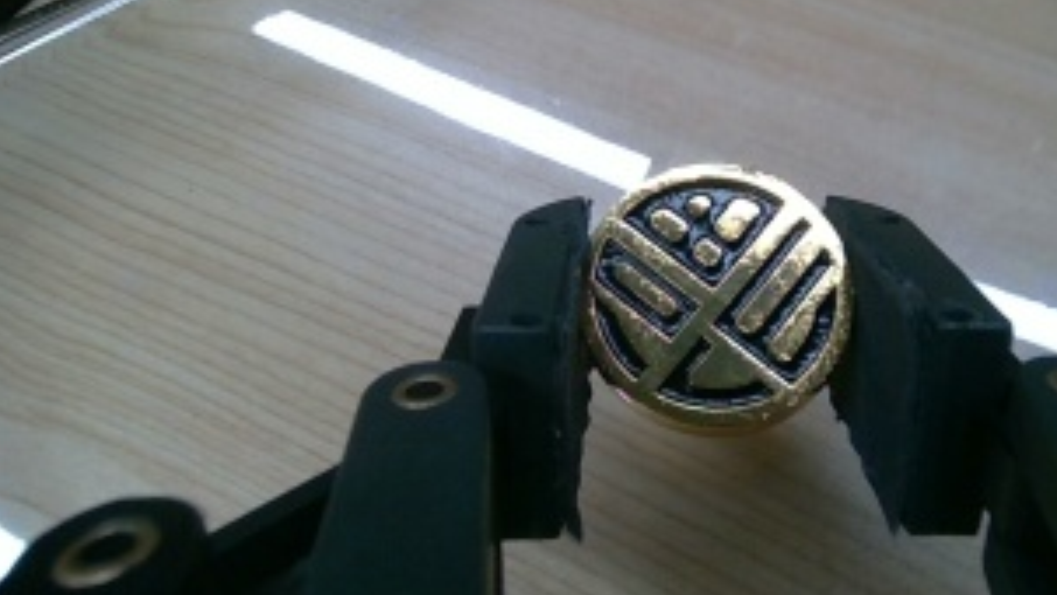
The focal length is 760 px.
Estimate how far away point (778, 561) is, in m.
0.117
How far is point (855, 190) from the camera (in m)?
0.145
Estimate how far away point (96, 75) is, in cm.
17.3
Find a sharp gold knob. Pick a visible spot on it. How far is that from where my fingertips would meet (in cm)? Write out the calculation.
Where the fingertips would meet: at (699, 261), depth ≈ 11.2 cm
Sharp gold knob: at (715, 302), depth ≈ 8.6 cm
Forward = object depth − fingertip depth = 8.6 − 11.2 = -2.6 cm
Right of the fingertips ≈ 0.0 cm
Down from the fingertips ≈ 0.3 cm
Straight-line distance = √(forward² + right² + down²) = √((-2.6)² + 0.0² + 0.3²) = 2.6 cm
